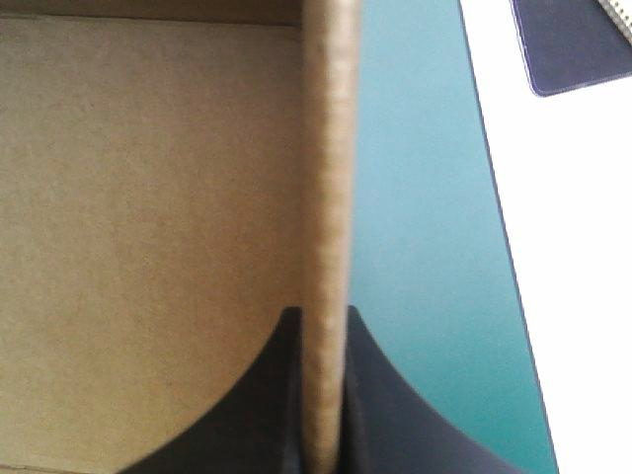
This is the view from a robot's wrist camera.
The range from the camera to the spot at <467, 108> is twenty-six centimetres.
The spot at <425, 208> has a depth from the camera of twenty-six centimetres.
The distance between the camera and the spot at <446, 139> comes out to twenty-six centimetres.
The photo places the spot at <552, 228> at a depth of twenty-eight centimetres.
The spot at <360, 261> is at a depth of twenty-six centimetres.
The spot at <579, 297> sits twenty-eight centimetres from the camera.
